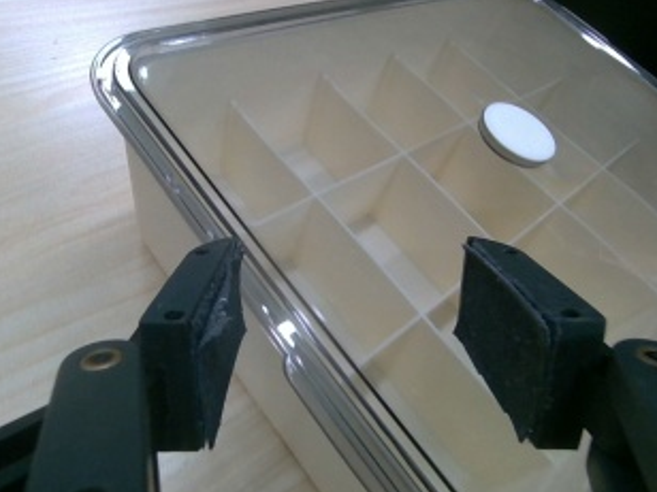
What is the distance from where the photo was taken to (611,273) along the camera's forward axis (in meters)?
0.229

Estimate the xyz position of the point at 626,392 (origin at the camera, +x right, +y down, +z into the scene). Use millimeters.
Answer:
(40, 20, 63)

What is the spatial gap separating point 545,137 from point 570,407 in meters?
0.164

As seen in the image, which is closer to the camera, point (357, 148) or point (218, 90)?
point (218, 90)

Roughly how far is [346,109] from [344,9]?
48mm

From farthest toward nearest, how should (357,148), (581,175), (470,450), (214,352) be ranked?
(581,175) → (357,148) → (470,450) → (214,352)

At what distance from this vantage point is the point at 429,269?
0.242m

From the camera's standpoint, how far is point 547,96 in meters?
0.304

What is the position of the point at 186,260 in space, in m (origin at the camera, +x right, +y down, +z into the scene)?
(-0.028, 0.003, 0.088)

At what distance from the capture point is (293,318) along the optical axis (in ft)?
0.387

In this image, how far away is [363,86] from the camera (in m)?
0.276

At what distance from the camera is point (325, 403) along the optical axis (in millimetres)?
111

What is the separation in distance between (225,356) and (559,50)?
0.315 metres

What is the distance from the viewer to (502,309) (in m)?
0.084

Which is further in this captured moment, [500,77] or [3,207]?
[500,77]

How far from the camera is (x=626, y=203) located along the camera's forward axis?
261mm

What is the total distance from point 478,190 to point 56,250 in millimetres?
219

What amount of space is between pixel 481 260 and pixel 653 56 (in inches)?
18.10

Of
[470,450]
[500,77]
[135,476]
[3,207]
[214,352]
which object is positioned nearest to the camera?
[135,476]

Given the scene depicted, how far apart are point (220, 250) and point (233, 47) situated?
0.130 meters

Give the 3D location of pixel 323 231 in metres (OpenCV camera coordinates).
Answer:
(-0.002, -0.006, 0.196)

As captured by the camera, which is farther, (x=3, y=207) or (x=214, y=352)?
(x=3, y=207)

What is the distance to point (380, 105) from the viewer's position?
0.289 metres
